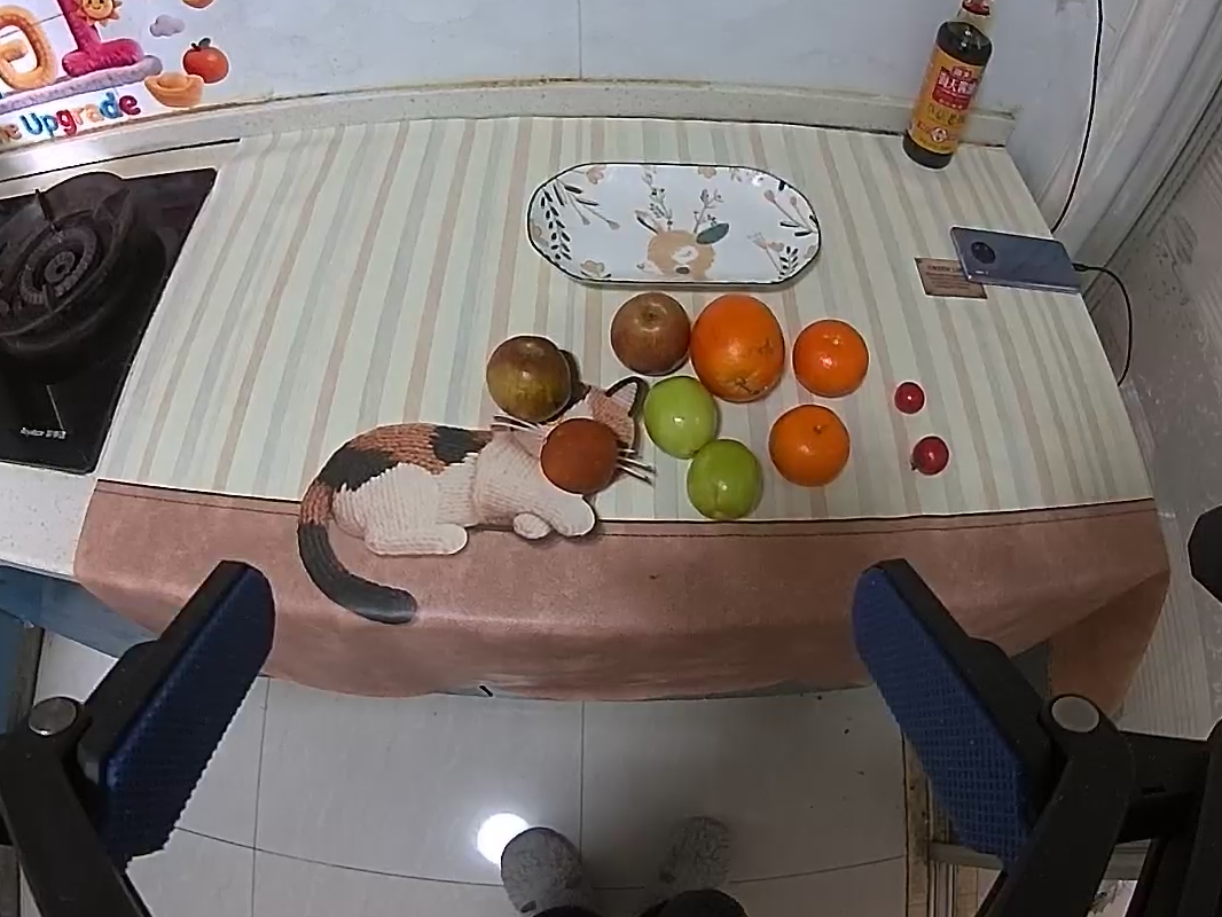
Seen from behind a backlit sign showing this photo, does the phone appear to the left or right of the smaller orange at 807,446?
=> Left.
The gripper is over the brownish apple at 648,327 and must go to the phone. Which way across the image should it move, right or left?
=> Right.
I want a half-size crop that includes the smaller orange at 807,446. Which half do I discard, left or right?
=> Left.
